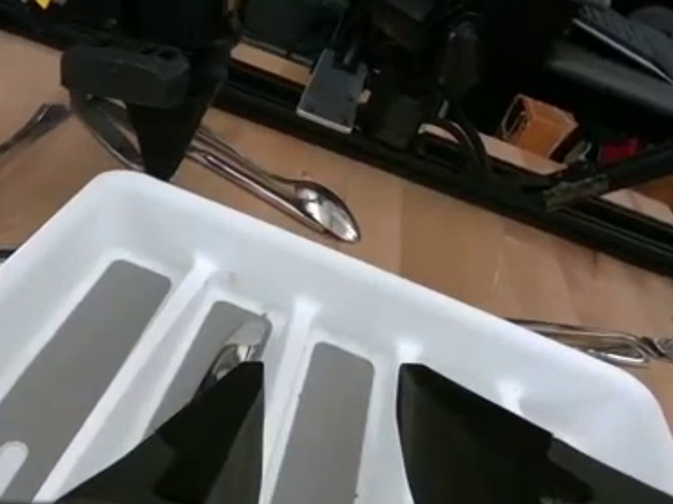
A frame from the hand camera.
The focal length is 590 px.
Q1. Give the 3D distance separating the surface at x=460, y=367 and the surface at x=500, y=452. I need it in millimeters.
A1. About 264 millimeters

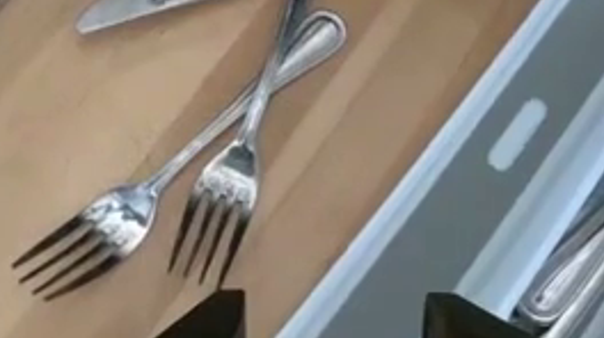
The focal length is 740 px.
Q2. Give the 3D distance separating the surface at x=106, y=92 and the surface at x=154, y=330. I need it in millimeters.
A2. About 109 millimeters

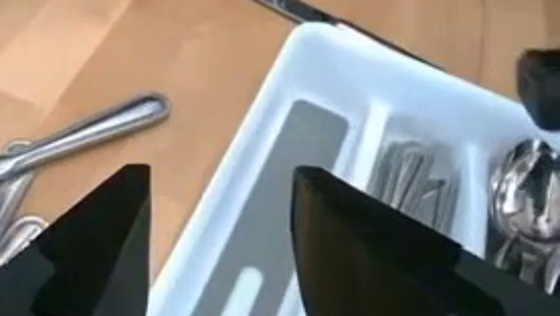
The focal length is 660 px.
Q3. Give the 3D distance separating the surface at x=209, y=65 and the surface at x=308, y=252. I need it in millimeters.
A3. About 325 millimeters

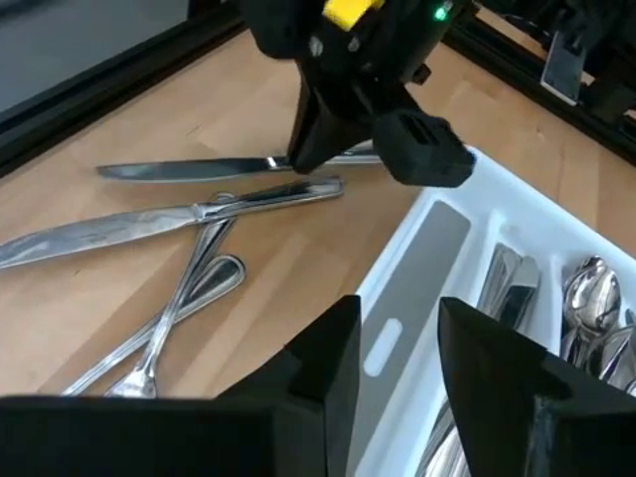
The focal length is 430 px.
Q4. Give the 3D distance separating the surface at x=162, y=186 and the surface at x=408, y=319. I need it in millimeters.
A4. About 178 millimeters

